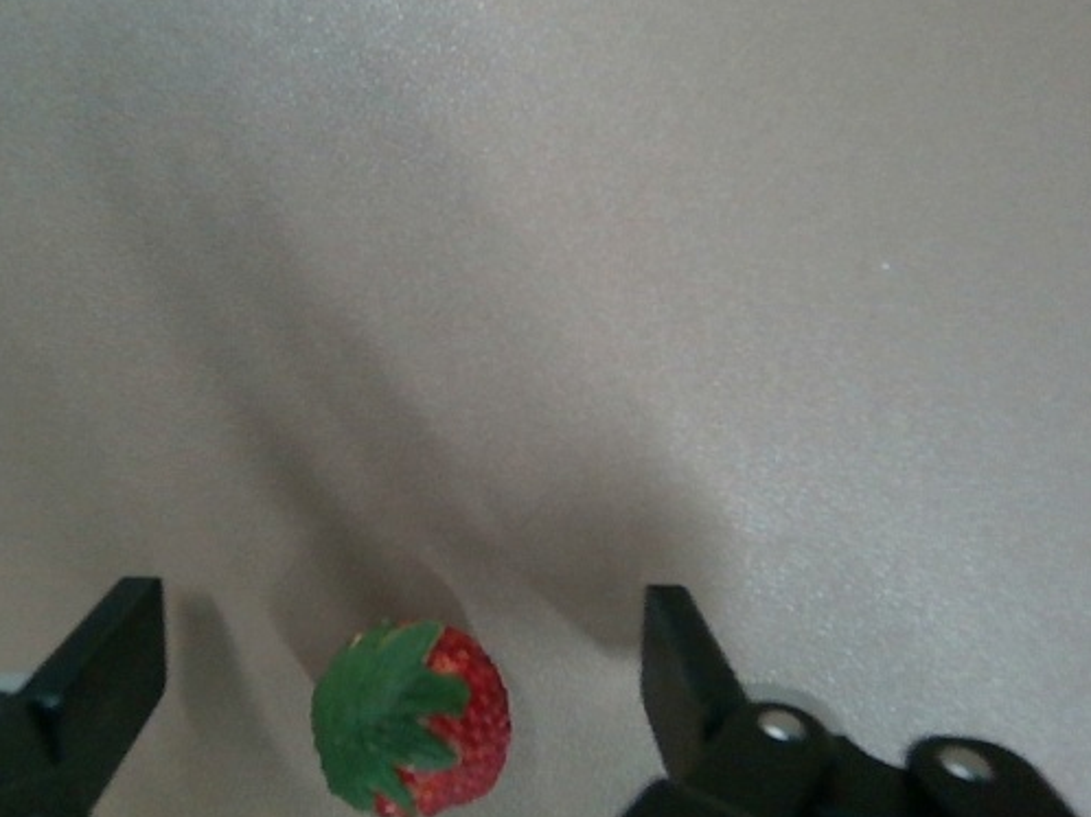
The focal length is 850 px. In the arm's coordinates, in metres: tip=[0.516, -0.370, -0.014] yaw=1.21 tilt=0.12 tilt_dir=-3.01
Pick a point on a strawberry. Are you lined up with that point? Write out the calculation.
Strawberry: pixel (415, 721)
Going straight down, the gripper lands at: (405, 634)
Error right in the image ≈ 0.006 m
Error up in the image ≈ -0.002 m
Image right, in the arm's axes = (cos(yaw), sin(yaw)) = (cos(1.21), sin(1.21)) = (0.353, 0.936)
Image up, in the arm's axes = (-sin(yaw), cos(yaw)) = (-0.936, 0.353)
Move = error right · image right + error up · image up = 0.006 · (0.353, 0.936) + (-0.002) · (-0.936, 0.353) = (0.004, 0.005) m
New position = tip + move = (0.516, -0.370) + (0.004, 0.005) = (0.520, -0.365) m
Distance to move = √(0.004² + 0.005²) = 0.006 m
Lined up (within 0.02 m)? 0.006 < 0.02, so yes
